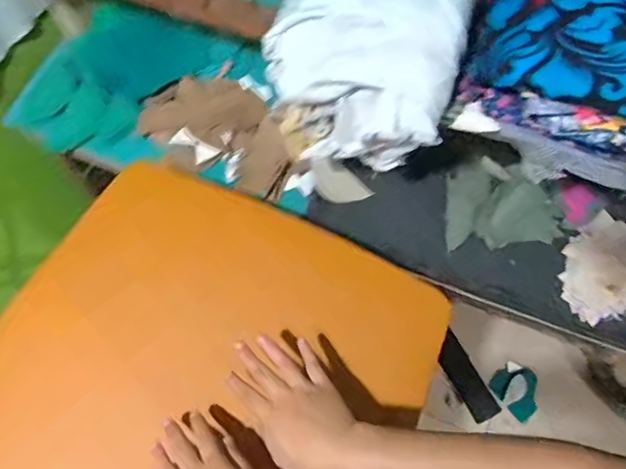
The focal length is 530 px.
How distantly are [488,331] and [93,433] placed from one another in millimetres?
947

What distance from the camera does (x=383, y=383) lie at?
1.972 ft

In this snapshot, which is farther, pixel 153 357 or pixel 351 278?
pixel 153 357

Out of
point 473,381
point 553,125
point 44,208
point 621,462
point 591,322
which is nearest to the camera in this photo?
point 621,462

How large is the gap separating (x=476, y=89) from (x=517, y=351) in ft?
3.104

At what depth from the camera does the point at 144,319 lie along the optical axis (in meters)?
0.796

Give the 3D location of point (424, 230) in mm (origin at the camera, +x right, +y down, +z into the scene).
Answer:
(166, -6, 784)

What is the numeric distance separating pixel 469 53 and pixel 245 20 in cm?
28.2

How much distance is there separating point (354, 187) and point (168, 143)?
0.291m

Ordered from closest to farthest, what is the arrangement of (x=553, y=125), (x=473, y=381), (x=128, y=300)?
(x=553, y=125), (x=128, y=300), (x=473, y=381)

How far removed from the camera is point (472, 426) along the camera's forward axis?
4.165ft

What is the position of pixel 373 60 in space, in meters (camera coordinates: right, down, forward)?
(0.056, -0.160, 0.482)

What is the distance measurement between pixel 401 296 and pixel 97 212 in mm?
460

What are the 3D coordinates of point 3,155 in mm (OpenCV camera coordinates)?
(-580, -149, 1011)

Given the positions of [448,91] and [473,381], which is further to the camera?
[473,381]

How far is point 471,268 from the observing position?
0.768m

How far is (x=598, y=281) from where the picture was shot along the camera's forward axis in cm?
72.8

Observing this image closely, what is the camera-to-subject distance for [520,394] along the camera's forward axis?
1.284m

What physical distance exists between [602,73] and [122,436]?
0.704 metres

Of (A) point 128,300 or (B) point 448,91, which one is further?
(A) point 128,300

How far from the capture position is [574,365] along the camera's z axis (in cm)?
127.4

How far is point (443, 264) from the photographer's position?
2.530 feet

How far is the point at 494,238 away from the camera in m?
0.754
